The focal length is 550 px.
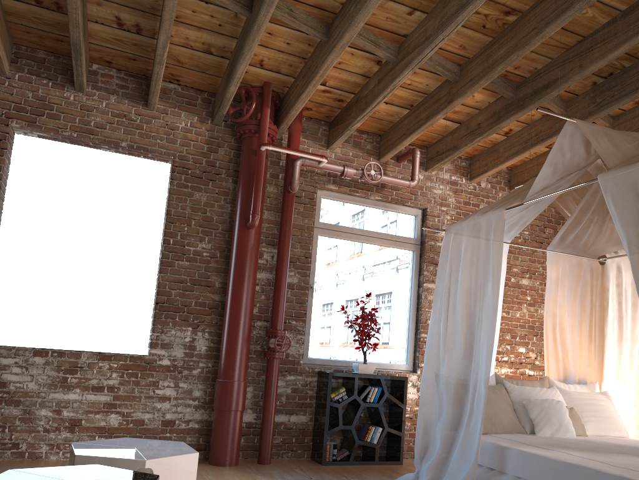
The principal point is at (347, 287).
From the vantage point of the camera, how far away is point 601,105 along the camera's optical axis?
15.3ft

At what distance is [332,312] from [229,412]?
4.87 ft

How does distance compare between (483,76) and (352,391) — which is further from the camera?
(352,391)

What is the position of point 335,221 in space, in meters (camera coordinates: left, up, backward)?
(0.12, 0.69, -5.72)

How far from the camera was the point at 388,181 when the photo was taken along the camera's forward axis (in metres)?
5.47

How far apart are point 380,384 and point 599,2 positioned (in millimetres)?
3581

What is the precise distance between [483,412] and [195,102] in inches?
149

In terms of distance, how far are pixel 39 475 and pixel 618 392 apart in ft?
15.4

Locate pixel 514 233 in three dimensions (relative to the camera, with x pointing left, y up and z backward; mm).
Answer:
(-1454, 471, -4782)

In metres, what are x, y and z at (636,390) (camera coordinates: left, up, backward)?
(-2.49, -0.88, -4.73)

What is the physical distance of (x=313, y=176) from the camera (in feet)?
18.3

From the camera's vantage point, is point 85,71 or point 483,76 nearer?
point 483,76

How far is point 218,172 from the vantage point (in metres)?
5.19

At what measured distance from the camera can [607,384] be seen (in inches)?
204

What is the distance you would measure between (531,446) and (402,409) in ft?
6.14

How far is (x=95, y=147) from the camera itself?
494 cm

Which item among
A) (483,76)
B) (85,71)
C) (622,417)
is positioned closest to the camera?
(483,76)

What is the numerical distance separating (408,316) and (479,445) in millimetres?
2415

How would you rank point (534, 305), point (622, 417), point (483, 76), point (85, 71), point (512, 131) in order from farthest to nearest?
point (534, 305)
point (512, 131)
point (622, 417)
point (85, 71)
point (483, 76)

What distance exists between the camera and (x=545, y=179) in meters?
3.91

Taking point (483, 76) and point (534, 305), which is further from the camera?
point (534, 305)

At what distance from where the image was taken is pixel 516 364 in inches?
251

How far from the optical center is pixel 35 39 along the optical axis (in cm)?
452
